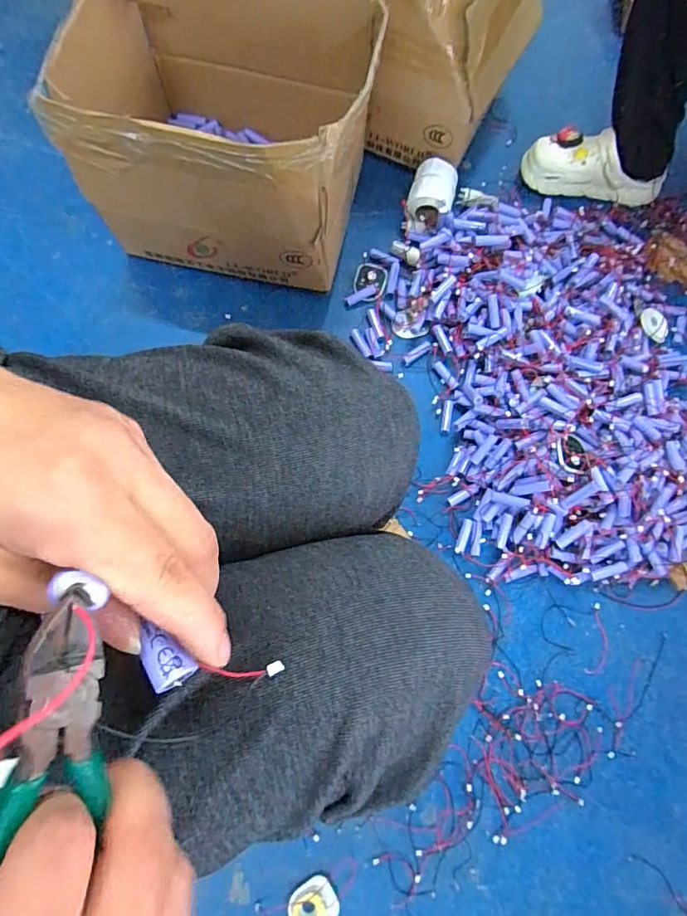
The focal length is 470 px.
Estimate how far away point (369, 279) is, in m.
0.761
